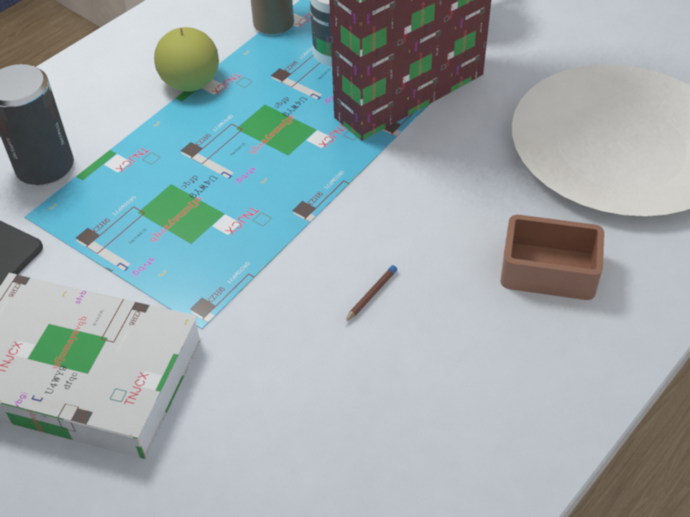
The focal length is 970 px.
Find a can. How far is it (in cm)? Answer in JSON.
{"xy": [32, 126], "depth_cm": 100.1}
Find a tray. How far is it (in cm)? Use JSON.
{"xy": [553, 250], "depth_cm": 98.6}
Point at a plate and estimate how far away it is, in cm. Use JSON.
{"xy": [609, 138], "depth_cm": 109.1}
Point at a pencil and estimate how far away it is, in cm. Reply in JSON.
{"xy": [371, 292], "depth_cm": 95.0}
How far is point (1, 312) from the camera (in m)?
0.909
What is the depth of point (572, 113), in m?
1.119
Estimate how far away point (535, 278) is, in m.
0.938
